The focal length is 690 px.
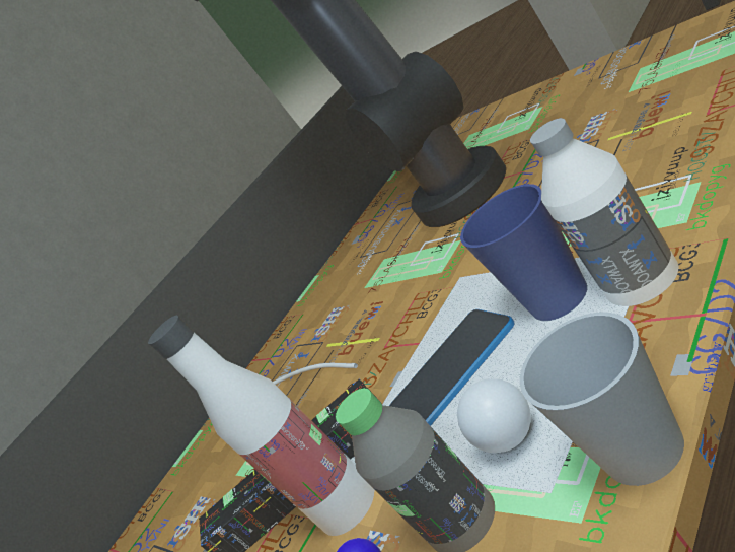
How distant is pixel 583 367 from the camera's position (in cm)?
47.0

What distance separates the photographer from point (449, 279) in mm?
815

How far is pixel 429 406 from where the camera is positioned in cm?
63.8

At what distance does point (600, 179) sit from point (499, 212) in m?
0.136

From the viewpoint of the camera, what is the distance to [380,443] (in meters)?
0.461

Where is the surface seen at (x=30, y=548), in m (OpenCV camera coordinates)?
(-0.386, 0.313, 0.803)

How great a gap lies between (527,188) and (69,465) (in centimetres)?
62.9

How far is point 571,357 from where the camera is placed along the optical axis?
1.535 ft

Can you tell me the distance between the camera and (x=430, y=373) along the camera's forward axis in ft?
2.220

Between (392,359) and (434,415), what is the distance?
14.1 centimetres

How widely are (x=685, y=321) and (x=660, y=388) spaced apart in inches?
4.83

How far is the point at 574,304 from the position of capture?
24.48 inches

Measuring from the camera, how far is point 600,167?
1.730ft

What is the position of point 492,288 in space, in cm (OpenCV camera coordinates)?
(13.3, 1.4, 73.9)

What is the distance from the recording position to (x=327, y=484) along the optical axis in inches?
22.64

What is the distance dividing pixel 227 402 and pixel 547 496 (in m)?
0.248

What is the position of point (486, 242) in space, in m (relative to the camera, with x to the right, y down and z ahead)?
(0.111, -0.032, 0.648)

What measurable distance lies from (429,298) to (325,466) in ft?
0.954

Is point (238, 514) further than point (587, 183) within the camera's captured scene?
Yes
